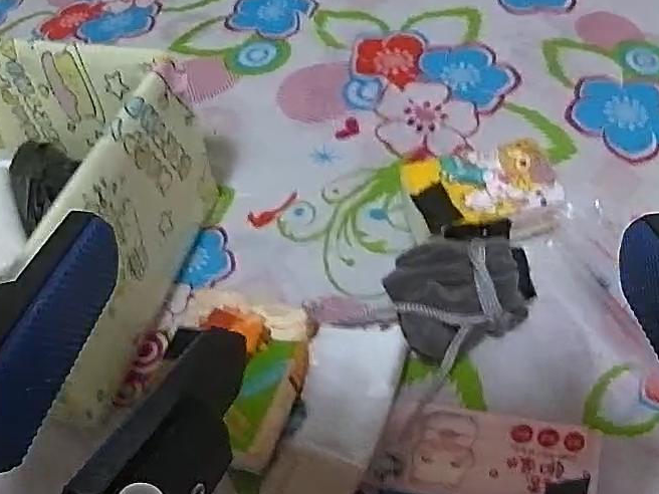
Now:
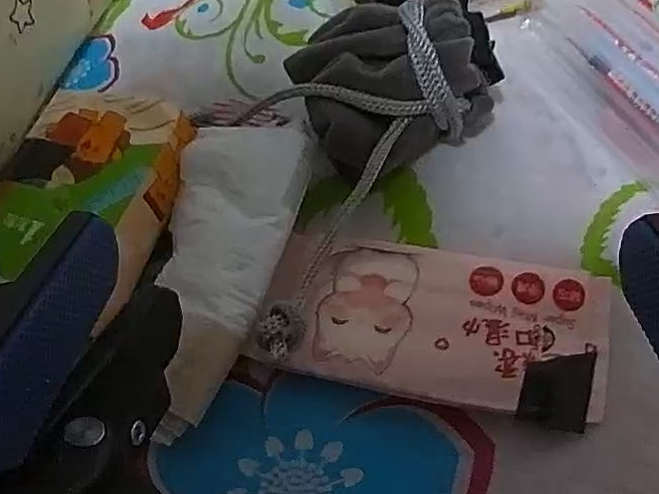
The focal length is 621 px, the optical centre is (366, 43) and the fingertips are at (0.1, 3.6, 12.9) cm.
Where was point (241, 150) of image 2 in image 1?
[354, 345]
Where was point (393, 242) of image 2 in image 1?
[459, 407]
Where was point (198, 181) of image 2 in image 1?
[324, 365]
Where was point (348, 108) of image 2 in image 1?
[433, 321]
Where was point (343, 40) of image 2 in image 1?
[427, 270]
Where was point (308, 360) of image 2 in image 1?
[406, 485]
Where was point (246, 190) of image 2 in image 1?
[360, 373]
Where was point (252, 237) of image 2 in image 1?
[367, 406]
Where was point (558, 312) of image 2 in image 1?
[566, 452]
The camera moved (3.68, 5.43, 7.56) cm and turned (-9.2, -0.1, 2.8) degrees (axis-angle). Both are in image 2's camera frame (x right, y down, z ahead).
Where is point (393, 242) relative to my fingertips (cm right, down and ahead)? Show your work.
Same point in image 1: (459, 407)
Lens distortion: too large to triangulate
Depth ≈ 15.8 cm
Right of the camera ≈ 0.7 cm
Down from the camera ≈ 5.3 cm
From the fingertips = (right, down, depth) - fingertips = (0.7, 5.3, 15.8) - (0.1, 3.6, 12.9) = (0.6, 1.7, 2.9) cm
Between the fingers? no
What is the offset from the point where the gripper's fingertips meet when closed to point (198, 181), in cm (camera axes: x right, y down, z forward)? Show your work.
Same point in image 1: (324, 365)
Lens distortion: large, but it mostly cancels out here
With the camera's turn undone = (324, 365) rotated by (9.2, 0.1, -2.8) degrees = (340, 249)
Parallax in x = 340 - 198 = 142 px
Pixels from centre = 340 - 366 = -26 px
Depth = (focal length * move right - pixels from centre * move ahead) / parallax = (621 * 3.68 - (-26) * 7.56) / 142 = (2285.28 - (-196.56)) / 142 = 2481.84 / 142 = 17.5 cm
Right of the camera ≈ -4.9 cm
Down from the camera ≈ 4.1 cm
From the fingertips = (right, down, depth) - fingertips = (-4.9, 4.1, 17.5) - (0.1, 3.6, 12.9) = (-5.0, 0.5, 4.6) cm
Between the fingers? no
